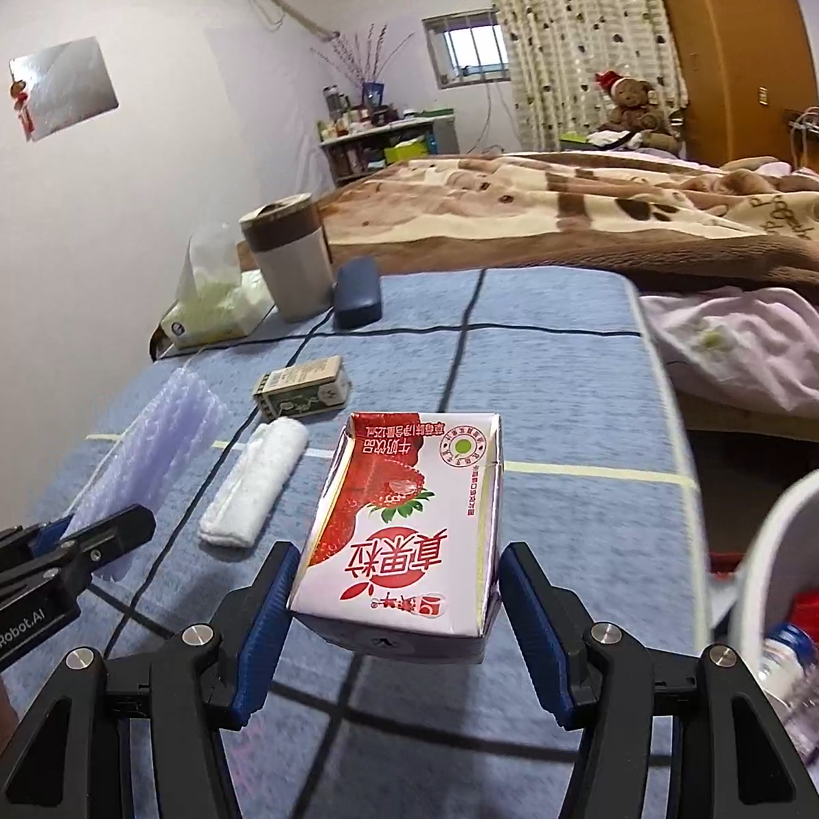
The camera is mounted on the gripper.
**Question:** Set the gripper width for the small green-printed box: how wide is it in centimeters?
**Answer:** approx. 4.0 cm

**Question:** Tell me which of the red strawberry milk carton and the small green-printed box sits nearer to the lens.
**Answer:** the red strawberry milk carton

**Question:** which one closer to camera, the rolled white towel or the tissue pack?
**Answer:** the rolled white towel

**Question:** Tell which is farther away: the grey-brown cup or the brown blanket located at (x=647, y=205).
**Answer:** the brown blanket

